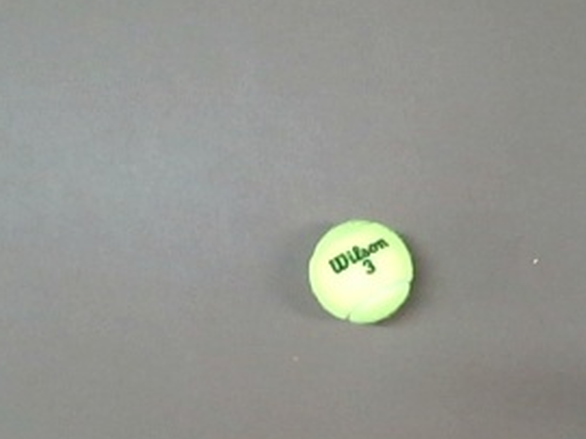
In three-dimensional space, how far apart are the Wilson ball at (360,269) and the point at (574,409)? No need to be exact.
Around 0.19 m.

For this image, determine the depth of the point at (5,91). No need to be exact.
Around 0.64 m.

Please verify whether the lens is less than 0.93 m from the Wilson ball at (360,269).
Yes.

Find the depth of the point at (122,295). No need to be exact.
Around 0.62 m.

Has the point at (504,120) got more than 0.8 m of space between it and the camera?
No.

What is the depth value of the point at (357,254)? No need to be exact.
Around 0.54 m.

